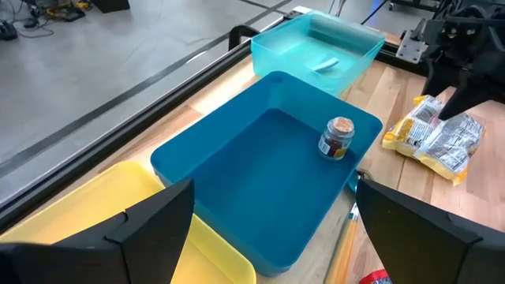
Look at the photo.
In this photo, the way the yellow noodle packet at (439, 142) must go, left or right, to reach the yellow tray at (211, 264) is left.
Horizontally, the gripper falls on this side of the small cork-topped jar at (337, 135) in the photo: left
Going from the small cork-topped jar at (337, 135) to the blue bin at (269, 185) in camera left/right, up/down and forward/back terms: 9.2 cm to the left, 6.8 cm down and 0.2 cm back.
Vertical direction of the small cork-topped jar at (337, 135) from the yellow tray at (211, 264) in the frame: up
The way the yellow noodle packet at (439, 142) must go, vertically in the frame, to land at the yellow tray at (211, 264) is down.
